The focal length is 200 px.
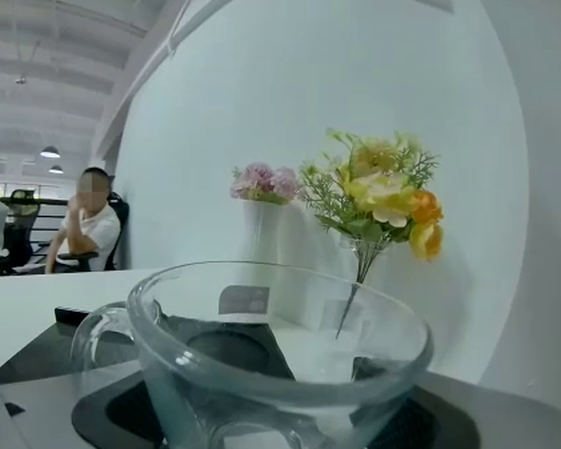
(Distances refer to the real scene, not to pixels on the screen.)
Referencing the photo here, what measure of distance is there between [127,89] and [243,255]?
2.600 m

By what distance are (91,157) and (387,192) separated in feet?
18.156

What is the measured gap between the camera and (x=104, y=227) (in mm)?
984

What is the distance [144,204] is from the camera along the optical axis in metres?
0.940

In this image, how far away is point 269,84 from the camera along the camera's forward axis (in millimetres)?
498

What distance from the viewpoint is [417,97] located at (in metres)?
0.293

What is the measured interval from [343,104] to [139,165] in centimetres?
123.5

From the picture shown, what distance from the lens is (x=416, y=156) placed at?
202mm

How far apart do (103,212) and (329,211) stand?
1.407 m

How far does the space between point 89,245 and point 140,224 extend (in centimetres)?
37.1

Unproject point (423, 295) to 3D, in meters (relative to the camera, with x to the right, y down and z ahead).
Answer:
(0.211, 0.096, 0.251)

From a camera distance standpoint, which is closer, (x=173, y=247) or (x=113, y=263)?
(x=173, y=247)

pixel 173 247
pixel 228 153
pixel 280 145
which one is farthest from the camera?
pixel 173 247

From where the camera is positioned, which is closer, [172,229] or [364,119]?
[364,119]

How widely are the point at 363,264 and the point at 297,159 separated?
0.848ft

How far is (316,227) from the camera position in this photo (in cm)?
37.9

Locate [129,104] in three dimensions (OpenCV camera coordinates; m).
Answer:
(-1.631, -1.416, 1.780)

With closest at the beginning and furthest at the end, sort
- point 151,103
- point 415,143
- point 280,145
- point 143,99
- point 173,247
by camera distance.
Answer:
1. point 415,143
2. point 280,145
3. point 173,247
4. point 151,103
5. point 143,99

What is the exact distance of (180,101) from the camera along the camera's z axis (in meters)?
0.829

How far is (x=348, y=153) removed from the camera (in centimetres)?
23.2

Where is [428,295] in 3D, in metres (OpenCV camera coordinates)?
(0.218, 0.095, 0.247)

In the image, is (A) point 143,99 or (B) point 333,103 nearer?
(B) point 333,103

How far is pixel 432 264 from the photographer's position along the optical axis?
25.2 cm
